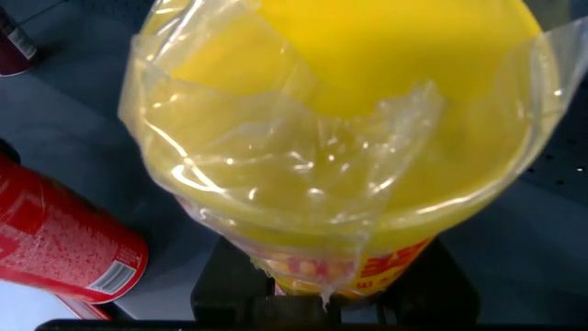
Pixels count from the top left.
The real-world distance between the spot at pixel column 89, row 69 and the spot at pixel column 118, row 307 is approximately 325 mm.
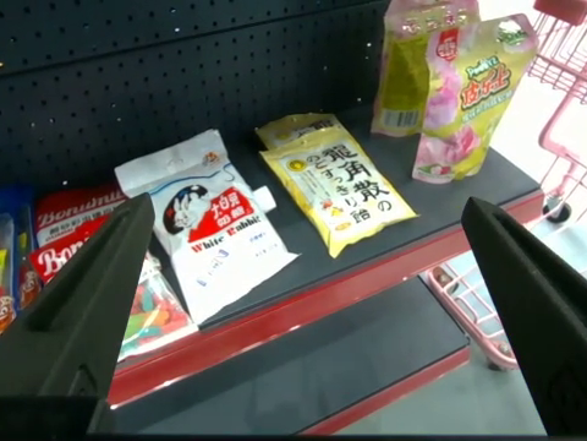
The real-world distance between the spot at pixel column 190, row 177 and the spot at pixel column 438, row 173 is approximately 339 mm.
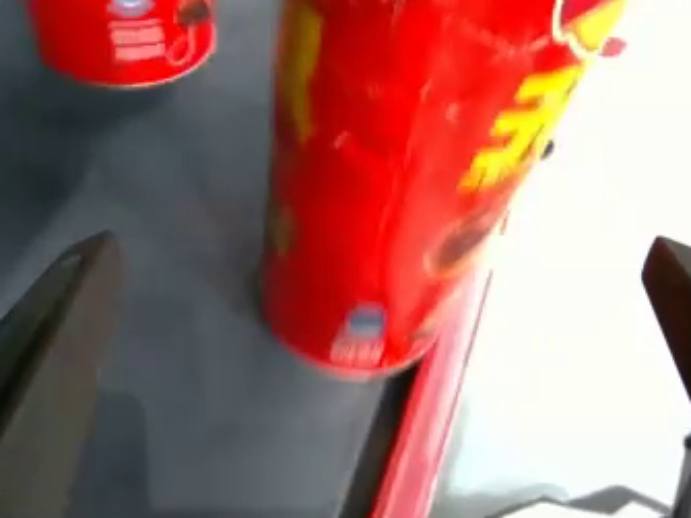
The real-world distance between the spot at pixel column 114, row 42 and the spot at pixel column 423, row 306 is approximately 136 mm.
